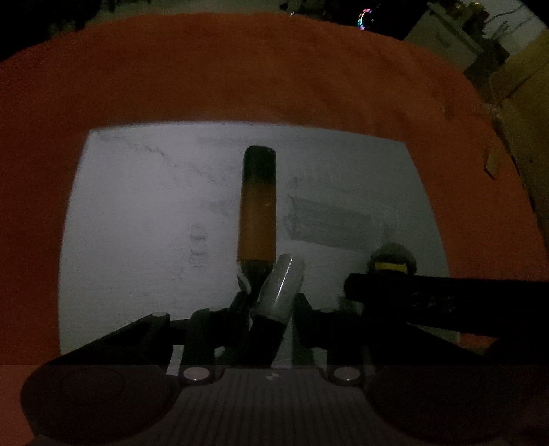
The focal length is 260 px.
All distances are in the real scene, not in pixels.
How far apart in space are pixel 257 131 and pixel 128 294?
17.5 centimetres

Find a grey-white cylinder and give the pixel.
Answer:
[281,285]

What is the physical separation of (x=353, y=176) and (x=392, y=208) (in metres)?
0.050

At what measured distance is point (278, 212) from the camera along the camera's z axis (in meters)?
0.202

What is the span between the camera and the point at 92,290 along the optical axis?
148 mm

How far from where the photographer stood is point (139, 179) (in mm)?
182

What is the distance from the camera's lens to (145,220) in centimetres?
17.5

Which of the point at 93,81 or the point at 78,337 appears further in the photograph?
the point at 93,81

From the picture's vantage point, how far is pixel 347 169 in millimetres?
233

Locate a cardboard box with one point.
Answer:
(525, 103)

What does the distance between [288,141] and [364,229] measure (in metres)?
0.107

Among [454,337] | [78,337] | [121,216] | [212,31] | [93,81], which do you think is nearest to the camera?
[78,337]

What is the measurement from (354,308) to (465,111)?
60.8cm

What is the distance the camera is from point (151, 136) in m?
0.195

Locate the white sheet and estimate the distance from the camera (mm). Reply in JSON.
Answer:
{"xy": [137, 223], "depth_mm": 172}

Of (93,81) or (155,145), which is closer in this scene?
(155,145)

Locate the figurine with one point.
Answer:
[391, 261]

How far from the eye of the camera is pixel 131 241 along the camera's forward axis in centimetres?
16.7

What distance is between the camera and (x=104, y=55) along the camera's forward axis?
0.861ft

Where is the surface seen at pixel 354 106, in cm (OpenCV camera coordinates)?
(11.4, -19.8, 32.1)

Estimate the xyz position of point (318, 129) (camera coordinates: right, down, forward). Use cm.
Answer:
(4.3, -11.5, 24.0)
